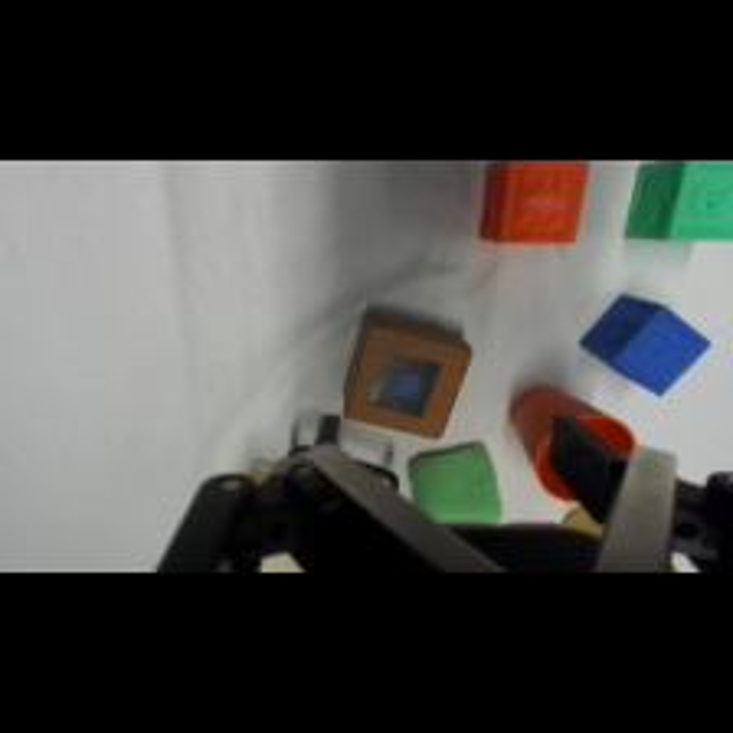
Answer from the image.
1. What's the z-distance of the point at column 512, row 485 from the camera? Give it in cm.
41.0 cm
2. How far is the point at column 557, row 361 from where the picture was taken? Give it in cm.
36.5 cm
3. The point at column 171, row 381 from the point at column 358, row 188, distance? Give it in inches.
9.3 in
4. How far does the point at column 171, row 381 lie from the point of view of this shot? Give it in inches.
14.3 in
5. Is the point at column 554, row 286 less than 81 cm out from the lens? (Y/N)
Y
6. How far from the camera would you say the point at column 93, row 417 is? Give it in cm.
37.4 cm
